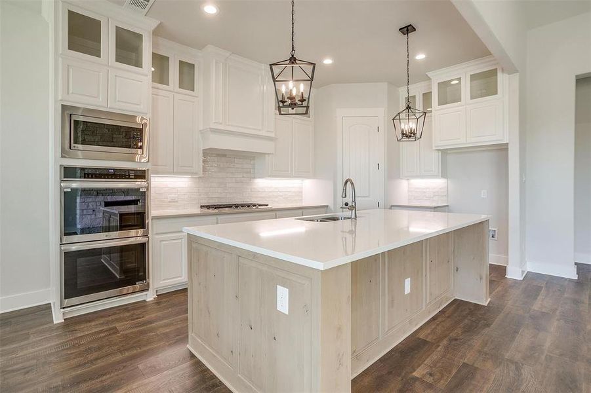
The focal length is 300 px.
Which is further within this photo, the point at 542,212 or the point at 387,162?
the point at 387,162

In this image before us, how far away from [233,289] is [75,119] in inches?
88.1

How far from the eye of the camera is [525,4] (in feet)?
11.8

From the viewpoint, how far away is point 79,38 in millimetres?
2738

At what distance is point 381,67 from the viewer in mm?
4371

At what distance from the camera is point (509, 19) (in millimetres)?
3258

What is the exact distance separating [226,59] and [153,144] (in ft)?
4.76

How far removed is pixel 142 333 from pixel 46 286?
5.06 feet

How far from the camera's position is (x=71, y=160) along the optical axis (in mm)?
2680

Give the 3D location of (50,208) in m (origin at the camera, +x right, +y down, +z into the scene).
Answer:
(-2.24, 0.11, 2.76)

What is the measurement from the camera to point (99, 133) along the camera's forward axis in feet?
9.32

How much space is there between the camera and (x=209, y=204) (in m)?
4.21

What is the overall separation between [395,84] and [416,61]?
942mm

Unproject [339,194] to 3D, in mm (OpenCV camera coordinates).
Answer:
(733, -27, 5047)

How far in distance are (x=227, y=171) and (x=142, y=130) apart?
1503 millimetres

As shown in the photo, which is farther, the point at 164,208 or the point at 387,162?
the point at 387,162

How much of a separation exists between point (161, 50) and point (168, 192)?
170cm

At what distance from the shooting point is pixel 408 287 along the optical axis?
8.13ft

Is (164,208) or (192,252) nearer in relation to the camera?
(192,252)

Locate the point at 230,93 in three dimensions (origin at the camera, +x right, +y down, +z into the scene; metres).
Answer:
(-0.85, -1.36, 3.98)

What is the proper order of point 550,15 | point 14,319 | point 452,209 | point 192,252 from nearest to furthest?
point 192,252
point 14,319
point 550,15
point 452,209

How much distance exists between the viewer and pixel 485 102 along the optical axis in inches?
162

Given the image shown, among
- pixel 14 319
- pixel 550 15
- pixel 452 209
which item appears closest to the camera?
pixel 14 319
